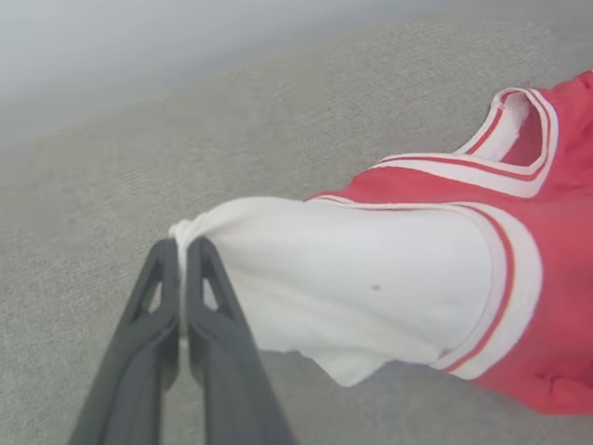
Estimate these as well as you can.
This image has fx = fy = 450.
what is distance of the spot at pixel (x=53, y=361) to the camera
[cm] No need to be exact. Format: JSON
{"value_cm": 23}
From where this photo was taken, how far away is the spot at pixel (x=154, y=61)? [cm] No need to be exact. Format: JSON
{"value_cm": 47}
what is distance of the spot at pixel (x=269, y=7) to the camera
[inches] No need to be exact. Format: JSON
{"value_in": 19}
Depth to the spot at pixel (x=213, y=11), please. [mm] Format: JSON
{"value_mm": 450}
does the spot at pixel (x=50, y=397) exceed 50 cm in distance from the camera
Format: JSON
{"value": false}
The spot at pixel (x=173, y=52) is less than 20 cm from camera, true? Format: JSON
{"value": false}
